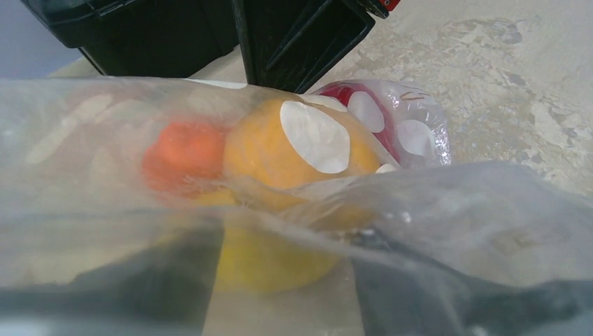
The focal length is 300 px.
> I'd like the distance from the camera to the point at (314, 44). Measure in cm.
Approximately 14.8 cm.
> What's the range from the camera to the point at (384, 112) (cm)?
It's roughly 19.1 cm from the lens.
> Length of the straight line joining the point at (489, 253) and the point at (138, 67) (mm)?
approx 366 mm
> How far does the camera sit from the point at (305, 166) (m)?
Close to 0.115 m.
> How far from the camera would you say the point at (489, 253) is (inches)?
The depth is 7.3 in.
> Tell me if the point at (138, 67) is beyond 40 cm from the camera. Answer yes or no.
no
